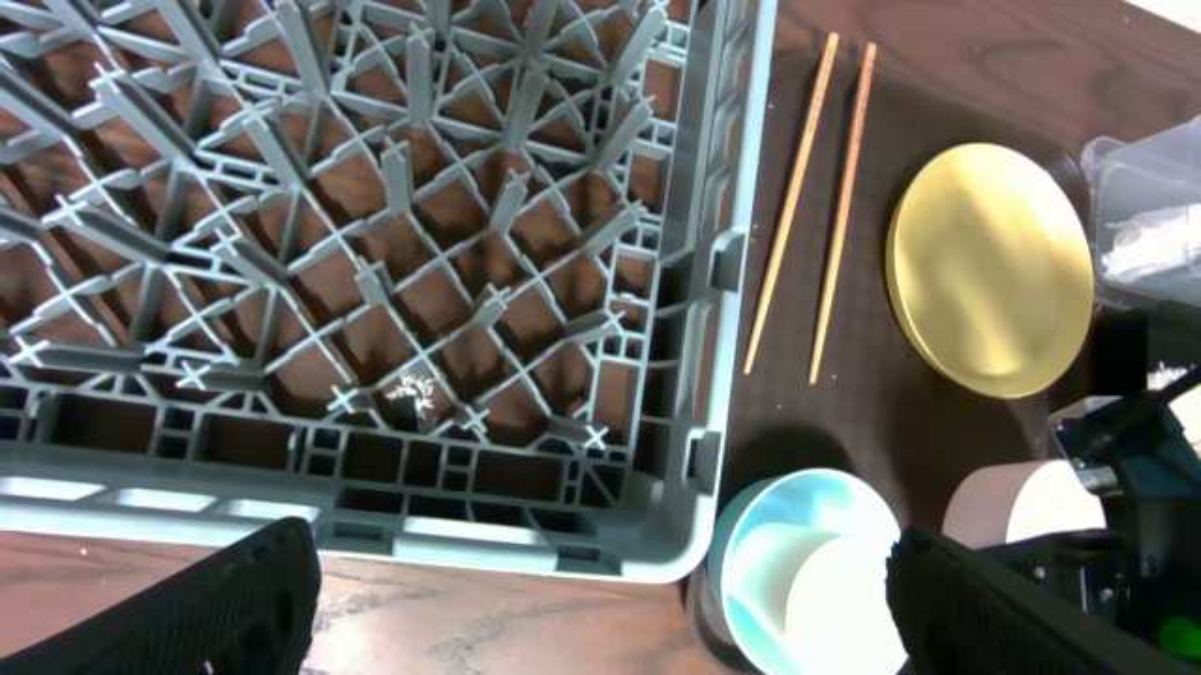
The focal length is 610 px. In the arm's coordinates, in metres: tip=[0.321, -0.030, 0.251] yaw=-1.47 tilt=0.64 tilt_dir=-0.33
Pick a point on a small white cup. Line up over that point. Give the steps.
Small white cup: pixel (847, 600)
Where the gripper would land: (464, 451)
Gap right in the picture ≈ 0.177 m
Gap up in the picture ≈ -0.067 m
Picture right, in the arm's axes = (cos(yaw), sin(yaw)) = (cos(-1.47), sin(-1.47)) = (0.101, -0.995)
Picture up, in the arm's axes = (-sin(yaw), cos(yaw)) = (0.995, 0.101)
Move = gap right * picture right + gap up * picture up = 0.177 * (0.101, -0.995) + (-0.067) * (0.995, 0.101) = (-0.049, -0.183) m
Goal = tip + move = (0.321, -0.030) + (-0.049, -0.183) = (0.272, -0.213) m
Length of the move = sqrt((-0.049)^2 + (-0.183)^2) = 0.189 m
Lined up already (within 0.02 m)? 0.189 >= 0.02, so no
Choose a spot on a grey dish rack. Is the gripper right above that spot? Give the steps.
Grey dish rack: pixel (376, 188)
Where the gripper would land: (464, 451)
Gap right in the picture ≈ -0.054 m
Gap up in the picture ≈ 0.143 m
Picture right, in the arm's axes = (cos(yaw), sin(yaw)) = (cos(-1.47), sin(-1.47)) = (0.101, -0.995)
Picture up, in the arm's axes = (-sin(yaw), cos(yaw)) = (0.995, 0.101)
Move = gap right * picture right + gap up * picture up = -0.054 * (0.101, -0.995) + 0.143 * (0.995, 0.101) = (0.137, 0.068) m
Goal = tip + move = (0.321, -0.030) + (0.137, 0.068) = (0.458, 0.038) m
Length of the move = sqrt(0.137^2 + 0.068^2) = 0.153 m
Lined up (within 0.02 m)? 0.153 >= 0.02, so no
